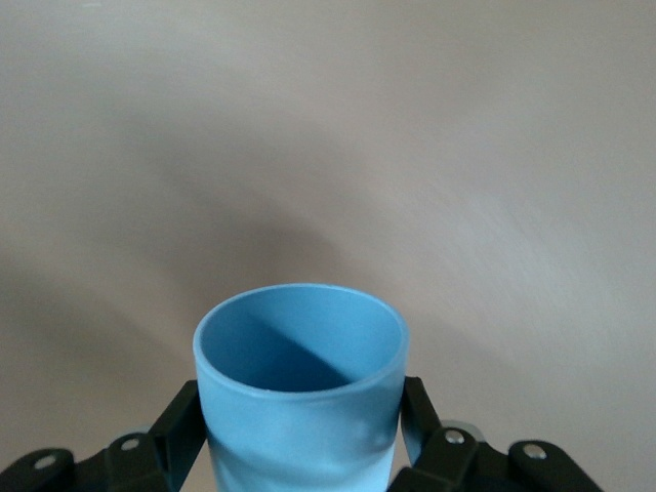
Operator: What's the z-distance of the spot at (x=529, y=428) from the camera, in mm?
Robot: 273 millimetres or so.
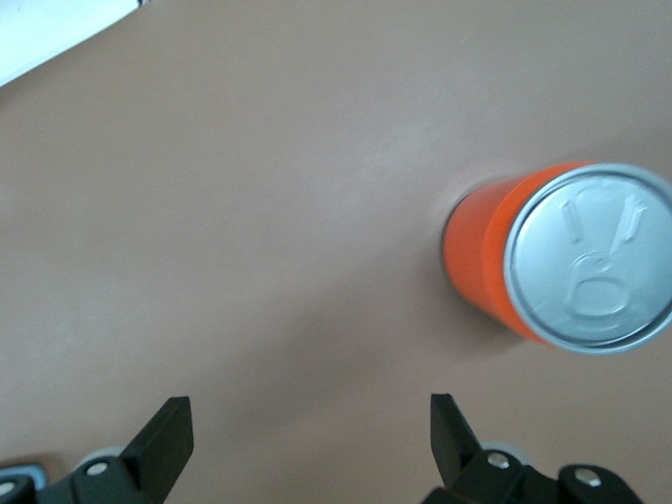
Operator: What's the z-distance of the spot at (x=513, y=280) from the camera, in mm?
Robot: 354 millimetres or so.
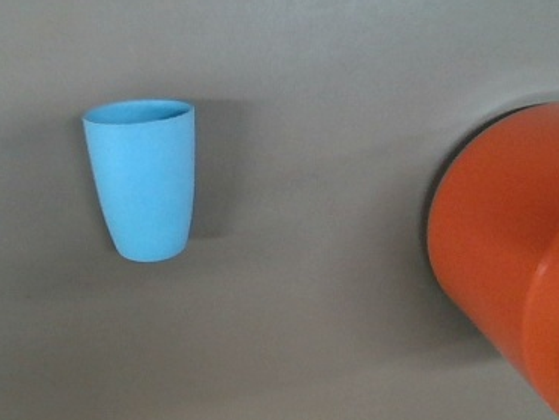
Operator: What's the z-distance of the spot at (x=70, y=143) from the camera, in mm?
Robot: 437 millimetres or so.
